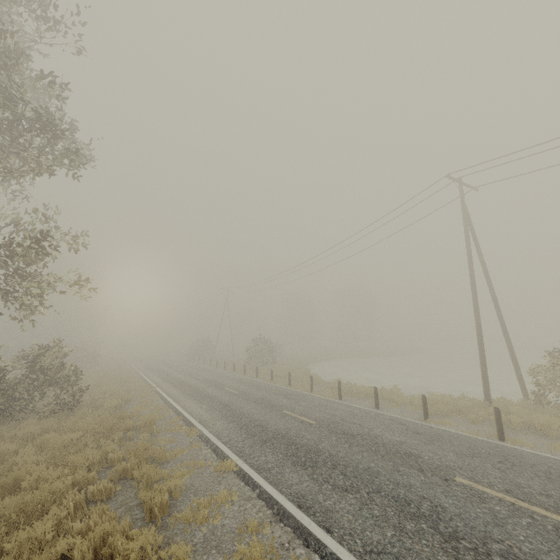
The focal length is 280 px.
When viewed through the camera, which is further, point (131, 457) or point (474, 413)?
point (474, 413)

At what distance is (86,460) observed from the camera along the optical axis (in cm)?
846

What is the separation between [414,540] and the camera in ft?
15.4

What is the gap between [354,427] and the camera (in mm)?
10245

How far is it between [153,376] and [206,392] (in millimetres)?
11604

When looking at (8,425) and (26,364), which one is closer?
(8,425)

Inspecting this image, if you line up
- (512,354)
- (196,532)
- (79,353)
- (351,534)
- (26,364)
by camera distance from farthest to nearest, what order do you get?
1. (79,353)
2. (512,354)
3. (26,364)
4. (196,532)
5. (351,534)

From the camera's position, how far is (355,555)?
4469mm

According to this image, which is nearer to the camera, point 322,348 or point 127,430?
point 127,430

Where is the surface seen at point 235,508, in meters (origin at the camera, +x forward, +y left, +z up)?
(6.04, 0.95, -4.91)

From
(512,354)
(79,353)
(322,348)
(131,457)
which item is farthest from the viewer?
(322,348)

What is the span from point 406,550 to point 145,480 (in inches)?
222

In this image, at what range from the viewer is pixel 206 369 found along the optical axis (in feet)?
101

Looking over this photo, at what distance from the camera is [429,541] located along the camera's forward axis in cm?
464

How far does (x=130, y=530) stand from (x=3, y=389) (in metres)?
9.59

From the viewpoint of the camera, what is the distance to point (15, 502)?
20.0 feet

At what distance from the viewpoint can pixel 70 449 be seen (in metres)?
9.26

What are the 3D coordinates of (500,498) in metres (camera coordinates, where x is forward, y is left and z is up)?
(5.67, -4.42, -4.40)

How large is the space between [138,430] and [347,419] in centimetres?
838

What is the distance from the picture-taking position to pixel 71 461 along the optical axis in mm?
7707
